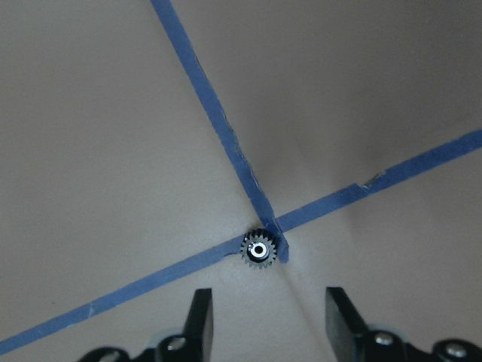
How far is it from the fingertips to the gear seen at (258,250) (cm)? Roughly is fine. Approximately 5 centimetres.
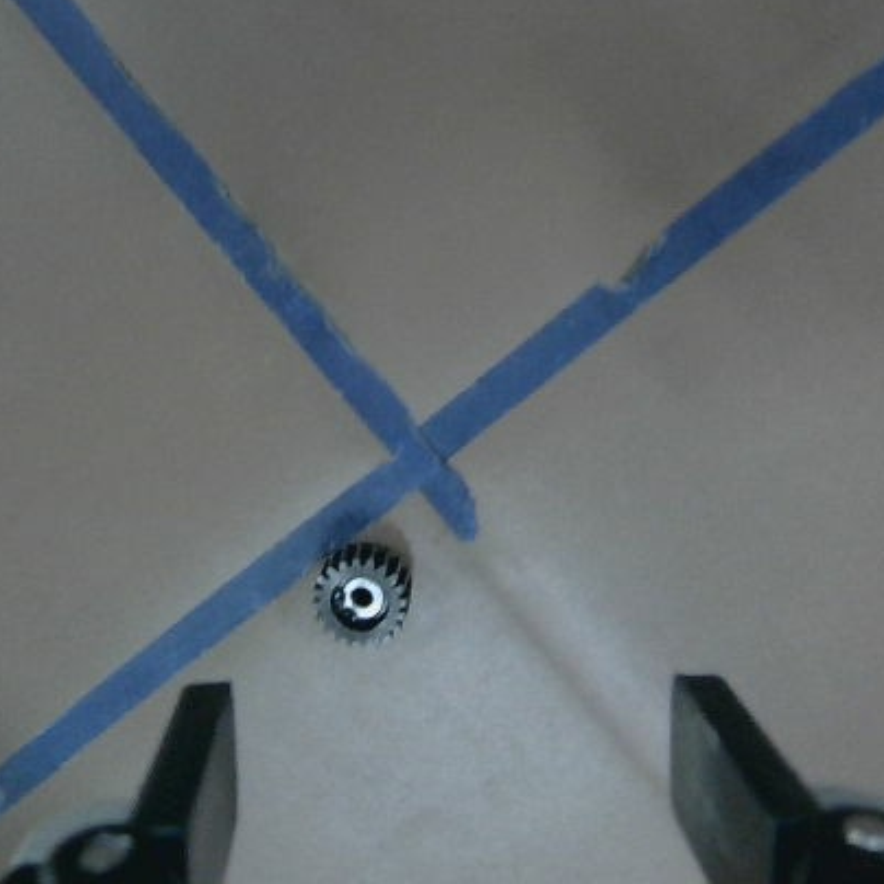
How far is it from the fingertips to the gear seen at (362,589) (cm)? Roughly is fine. Approximately 8 centimetres.
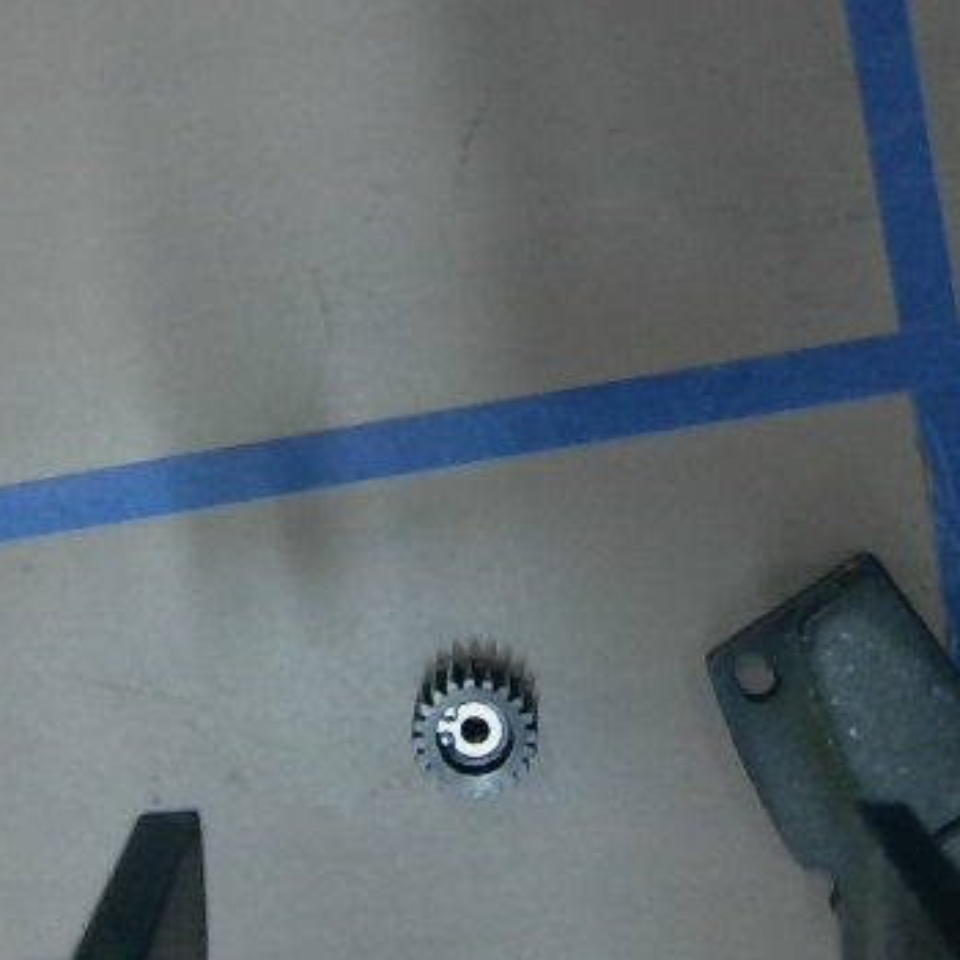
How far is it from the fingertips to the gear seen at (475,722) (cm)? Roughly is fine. Approximately 6 centimetres.
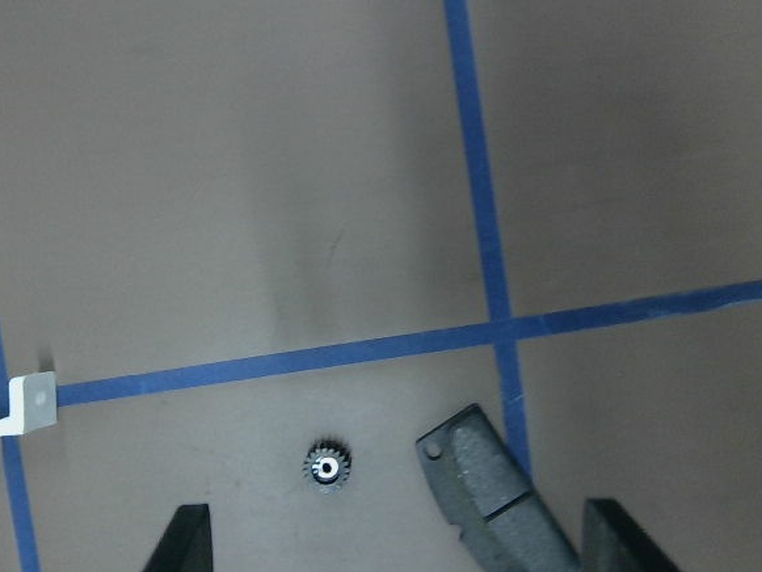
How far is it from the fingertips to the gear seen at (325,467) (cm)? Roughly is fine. Approximately 13 centimetres.
